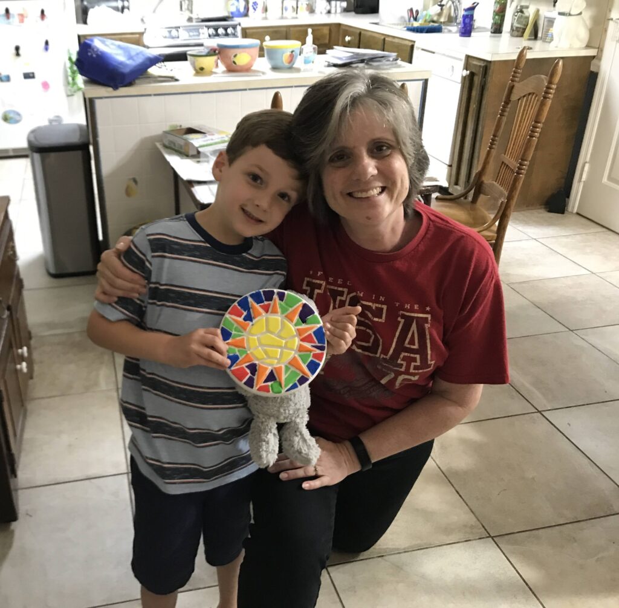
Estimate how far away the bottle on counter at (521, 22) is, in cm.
431.2
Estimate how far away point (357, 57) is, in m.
3.14
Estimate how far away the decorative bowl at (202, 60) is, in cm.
296.1
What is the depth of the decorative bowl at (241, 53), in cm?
298.6
